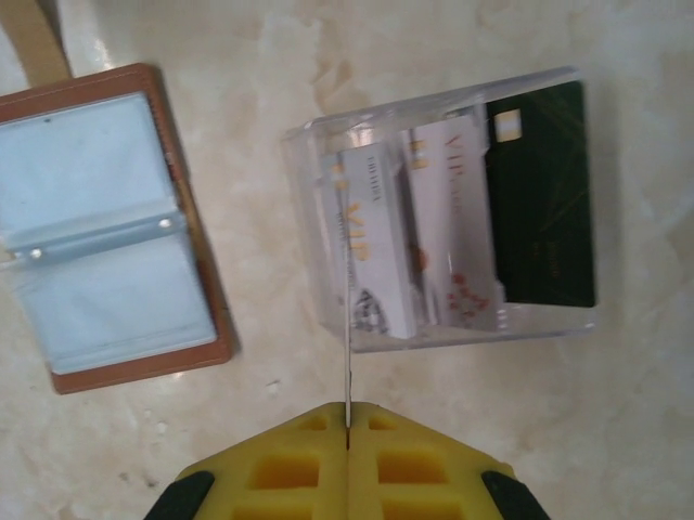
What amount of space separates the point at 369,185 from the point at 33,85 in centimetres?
17.8

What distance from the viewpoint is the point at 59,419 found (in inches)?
9.93

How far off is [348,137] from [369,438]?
167 millimetres

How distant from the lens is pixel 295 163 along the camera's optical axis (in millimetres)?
219

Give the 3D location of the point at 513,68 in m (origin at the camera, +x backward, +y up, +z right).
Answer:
(-0.208, 0.096, 0.082)

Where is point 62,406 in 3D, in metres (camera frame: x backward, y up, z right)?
(-0.250, -0.084, -0.169)

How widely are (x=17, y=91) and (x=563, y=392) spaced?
33.3 cm

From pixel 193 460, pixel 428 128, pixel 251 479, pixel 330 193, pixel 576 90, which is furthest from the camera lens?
pixel 193 460

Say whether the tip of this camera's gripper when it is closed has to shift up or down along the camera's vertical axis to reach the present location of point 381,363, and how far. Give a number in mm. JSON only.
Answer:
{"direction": "down", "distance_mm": 21}

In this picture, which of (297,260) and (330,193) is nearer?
(330,193)

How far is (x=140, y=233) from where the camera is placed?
0.702 feet

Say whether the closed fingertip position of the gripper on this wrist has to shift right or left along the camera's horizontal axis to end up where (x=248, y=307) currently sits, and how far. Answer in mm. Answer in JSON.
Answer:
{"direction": "left", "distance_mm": 55}

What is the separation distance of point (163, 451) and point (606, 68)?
32.2 centimetres

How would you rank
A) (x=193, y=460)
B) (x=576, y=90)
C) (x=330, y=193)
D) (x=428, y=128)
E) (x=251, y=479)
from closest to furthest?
1. (x=251, y=479)
2. (x=576, y=90)
3. (x=428, y=128)
4. (x=330, y=193)
5. (x=193, y=460)

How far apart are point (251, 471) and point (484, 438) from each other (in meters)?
0.222

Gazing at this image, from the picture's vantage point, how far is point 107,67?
0.689 ft

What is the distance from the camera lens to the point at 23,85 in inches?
8.33

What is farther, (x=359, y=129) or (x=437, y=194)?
(x=359, y=129)

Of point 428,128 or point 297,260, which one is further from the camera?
point 297,260

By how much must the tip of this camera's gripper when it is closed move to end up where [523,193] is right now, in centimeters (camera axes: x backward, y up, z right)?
(-7.7, 6.4, 7.0)

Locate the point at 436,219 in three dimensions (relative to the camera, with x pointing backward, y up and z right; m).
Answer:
(-0.180, 0.019, 0.038)

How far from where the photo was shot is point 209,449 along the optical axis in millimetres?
256

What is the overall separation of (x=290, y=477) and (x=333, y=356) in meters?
0.170

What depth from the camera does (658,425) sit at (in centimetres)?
24.9

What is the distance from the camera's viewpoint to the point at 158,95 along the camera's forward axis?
210 mm

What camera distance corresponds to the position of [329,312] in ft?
0.775

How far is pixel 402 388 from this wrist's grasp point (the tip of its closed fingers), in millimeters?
159
